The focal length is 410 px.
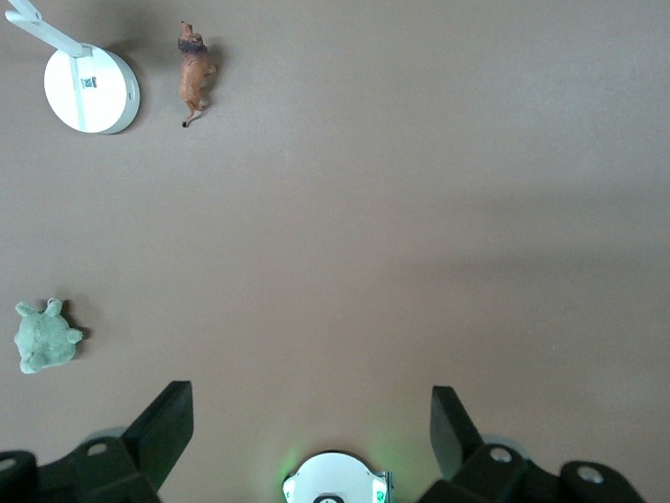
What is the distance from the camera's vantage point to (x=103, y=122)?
570 mm

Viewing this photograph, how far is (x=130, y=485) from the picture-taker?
0.087m

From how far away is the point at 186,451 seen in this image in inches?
29.22

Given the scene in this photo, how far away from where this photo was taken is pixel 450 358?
0.669 meters

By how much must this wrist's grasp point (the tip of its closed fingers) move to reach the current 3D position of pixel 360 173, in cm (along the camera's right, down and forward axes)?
(4.3, -18.5, 43.8)

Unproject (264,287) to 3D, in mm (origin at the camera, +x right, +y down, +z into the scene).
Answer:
(-119, 51, 654)

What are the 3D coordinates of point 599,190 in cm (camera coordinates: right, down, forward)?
(38.3, -9.7, 59.1)

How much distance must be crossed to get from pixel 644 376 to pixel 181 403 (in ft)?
2.541

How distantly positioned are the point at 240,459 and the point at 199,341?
243 mm

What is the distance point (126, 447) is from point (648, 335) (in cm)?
77.0

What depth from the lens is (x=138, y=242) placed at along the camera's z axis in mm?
646

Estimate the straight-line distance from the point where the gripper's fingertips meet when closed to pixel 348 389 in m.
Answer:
0.554

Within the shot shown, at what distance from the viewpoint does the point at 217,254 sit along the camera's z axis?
2.113ft

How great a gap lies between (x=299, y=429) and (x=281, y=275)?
0.286 metres

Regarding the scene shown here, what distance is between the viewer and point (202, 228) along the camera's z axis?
63.5 centimetres

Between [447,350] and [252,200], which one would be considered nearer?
[252,200]

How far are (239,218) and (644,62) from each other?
1.999 ft

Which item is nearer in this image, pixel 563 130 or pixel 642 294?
pixel 563 130

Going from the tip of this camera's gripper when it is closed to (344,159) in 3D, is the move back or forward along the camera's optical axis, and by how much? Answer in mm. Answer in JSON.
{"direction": "forward", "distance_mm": 434}

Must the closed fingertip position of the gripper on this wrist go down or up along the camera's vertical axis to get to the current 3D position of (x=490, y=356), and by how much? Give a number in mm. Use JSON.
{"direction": "down", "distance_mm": 103}

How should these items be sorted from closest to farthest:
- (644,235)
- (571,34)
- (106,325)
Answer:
(571,34)
(644,235)
(106,325)

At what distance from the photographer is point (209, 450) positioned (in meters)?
0.739

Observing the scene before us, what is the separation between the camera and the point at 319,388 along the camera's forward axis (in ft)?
2.279

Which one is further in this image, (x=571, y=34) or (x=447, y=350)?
(x=447, y=350)

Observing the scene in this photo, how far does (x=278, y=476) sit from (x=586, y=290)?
621 mm

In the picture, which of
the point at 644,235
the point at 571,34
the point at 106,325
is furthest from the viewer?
the point at 106,325

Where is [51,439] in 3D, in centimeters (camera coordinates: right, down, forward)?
(-53.5, 34.2, 75.1)
